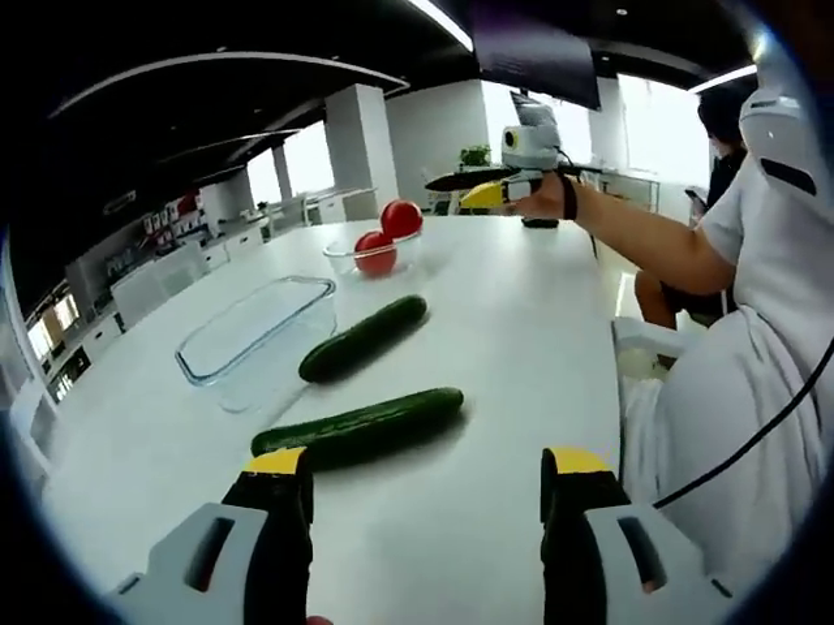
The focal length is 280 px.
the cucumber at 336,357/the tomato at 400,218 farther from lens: The tomato
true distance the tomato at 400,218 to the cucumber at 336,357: 0.25 m
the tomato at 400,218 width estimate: 0.06 m
